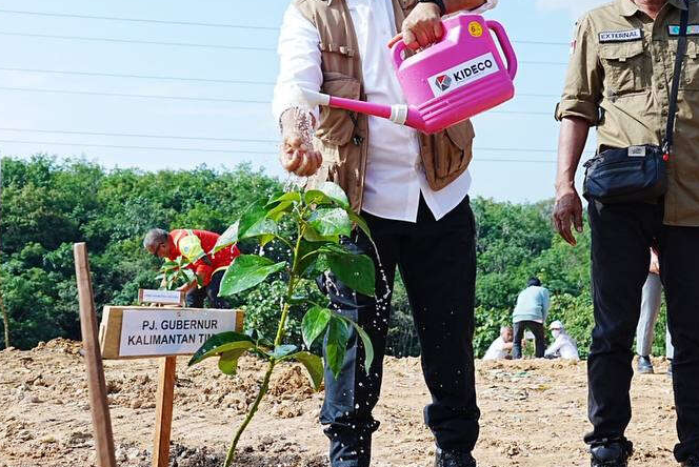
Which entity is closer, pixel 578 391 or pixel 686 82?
pixel 686 82

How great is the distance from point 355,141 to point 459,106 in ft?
1.08

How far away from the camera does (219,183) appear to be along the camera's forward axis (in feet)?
142

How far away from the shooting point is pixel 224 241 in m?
2.09

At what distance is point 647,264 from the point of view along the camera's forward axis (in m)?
3.26

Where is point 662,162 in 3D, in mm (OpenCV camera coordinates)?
(976, -220, 3023)

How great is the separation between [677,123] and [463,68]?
87 cm

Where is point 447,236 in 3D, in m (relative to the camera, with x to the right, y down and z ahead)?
(0.29, 0.01, 2.91)

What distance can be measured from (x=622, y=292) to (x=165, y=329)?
1644 millimetres

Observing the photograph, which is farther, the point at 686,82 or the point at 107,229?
the point at 107,229

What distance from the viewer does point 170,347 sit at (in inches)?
80.5

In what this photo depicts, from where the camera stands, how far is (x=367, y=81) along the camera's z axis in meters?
2.87

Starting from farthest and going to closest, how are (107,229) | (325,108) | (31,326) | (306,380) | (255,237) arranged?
(107,229), (31,326), (306,380), (325,108), (255,237)

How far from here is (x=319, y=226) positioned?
2170mm

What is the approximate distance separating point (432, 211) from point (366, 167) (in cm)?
23

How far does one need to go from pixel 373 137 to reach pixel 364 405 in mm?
770

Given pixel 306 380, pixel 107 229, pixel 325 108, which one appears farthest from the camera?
pixel 107 229

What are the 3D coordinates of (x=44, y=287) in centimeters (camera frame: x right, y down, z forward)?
(-929, 162, 3079)

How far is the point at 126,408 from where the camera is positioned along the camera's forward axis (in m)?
5.63

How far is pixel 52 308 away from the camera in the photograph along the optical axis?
98.8 feet

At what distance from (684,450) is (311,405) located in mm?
2497

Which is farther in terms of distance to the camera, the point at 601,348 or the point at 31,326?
the point at 31,326

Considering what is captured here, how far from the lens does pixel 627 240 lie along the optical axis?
3.14m
